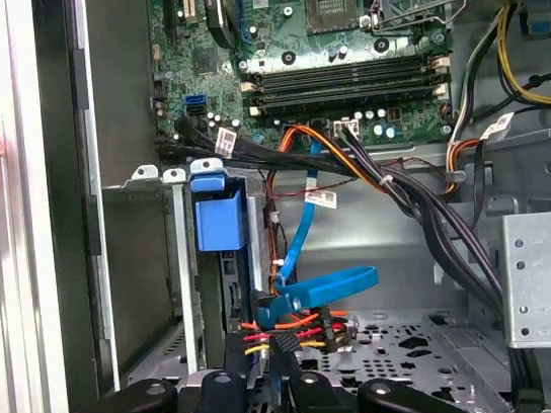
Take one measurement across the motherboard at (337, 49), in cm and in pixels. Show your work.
Real span ≈ 24.5 cm
Endpoints: (152, 49), (450, 49)
Span in pixels = 450 - 152 = 298 px
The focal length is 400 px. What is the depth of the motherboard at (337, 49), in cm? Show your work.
Distance from the camera = focal length · real span / span in pixels = 400 · 24.5 / 298 = 32.9 cm
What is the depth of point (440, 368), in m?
0.25
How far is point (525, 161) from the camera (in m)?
0.22
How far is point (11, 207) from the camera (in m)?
0.41
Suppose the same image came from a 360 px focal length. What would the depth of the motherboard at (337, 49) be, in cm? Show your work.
Distance from the camera = focal length · real span / span in pixels = 360 · 24.5 / 298 = 29.6 cm
